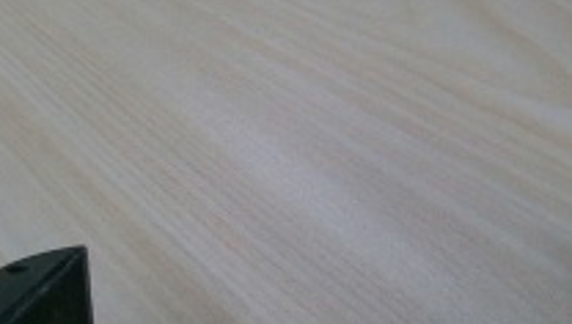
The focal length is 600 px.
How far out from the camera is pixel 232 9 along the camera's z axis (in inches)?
7.63

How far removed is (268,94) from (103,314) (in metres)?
0.074

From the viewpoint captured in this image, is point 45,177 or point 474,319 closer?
point 474,319

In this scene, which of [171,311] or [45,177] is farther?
[45,177]

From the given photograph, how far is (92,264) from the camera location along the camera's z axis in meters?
0.145

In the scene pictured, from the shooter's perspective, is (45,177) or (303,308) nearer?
(303,308)

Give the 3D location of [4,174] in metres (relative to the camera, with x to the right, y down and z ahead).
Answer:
(-0.076, 0.004, 0.165)

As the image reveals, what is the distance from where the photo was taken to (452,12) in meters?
0.181

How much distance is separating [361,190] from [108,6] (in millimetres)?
109

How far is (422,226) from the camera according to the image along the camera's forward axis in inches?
5.51

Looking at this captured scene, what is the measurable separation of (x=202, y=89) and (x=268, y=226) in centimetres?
5.1

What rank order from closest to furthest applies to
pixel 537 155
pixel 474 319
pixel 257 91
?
pixel 474 319 < pixel 537 155 < pixel 257 91

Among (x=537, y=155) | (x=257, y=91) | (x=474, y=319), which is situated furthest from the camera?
(x=257, y=91)

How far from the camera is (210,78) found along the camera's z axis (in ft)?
0.581

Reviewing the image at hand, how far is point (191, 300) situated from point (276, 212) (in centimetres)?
3.0

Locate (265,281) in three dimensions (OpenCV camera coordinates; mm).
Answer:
(-5, 28, 136)

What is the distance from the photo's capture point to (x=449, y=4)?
18.3cm

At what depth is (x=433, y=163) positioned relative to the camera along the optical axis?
0.150 metres

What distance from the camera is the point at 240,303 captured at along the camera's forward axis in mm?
134

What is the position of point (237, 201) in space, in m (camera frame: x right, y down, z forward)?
(-0.012, 0.010, 0.150)

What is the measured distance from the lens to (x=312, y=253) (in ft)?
0.457

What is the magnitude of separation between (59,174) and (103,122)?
2.0 centimetres
